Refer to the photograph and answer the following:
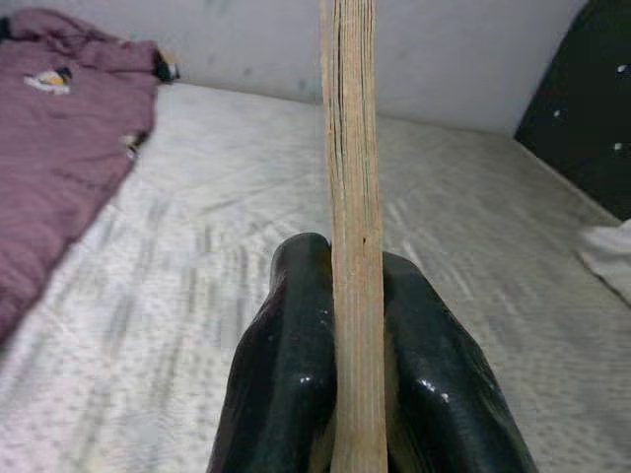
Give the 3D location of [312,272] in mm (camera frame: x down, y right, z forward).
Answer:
(7, -1, 70)

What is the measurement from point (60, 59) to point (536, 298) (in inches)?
49.49

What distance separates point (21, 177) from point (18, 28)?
65.8 cm

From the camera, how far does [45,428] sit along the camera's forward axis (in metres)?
0.395

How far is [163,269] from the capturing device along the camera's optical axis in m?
0.599

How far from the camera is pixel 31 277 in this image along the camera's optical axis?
1.683 ft

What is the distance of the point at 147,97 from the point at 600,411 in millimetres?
1129

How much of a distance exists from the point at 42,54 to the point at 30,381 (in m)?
0.956

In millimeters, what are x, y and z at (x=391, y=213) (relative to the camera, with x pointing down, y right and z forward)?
(-46, 157, 869)

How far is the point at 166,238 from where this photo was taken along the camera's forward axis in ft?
2.154

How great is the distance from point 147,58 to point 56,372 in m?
0.948

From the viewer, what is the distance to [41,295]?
51.7cm

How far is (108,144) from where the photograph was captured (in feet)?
2.665

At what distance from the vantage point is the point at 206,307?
0.556m

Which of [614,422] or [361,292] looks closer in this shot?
[361,292]

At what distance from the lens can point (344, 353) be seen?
0.063m

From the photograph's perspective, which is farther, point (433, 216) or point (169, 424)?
point (433, 216)

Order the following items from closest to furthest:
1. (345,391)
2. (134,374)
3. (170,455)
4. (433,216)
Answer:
(345,391), (170,455), (134,374), (433,216)

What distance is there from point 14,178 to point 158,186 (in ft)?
0.739

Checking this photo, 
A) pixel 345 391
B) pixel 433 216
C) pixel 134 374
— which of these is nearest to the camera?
pixel 345 391

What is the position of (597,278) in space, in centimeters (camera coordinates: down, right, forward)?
(9.3, 59.3, 85.0)

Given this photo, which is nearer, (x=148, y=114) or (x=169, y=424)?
(x=169, y=424)

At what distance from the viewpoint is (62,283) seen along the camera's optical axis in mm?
540
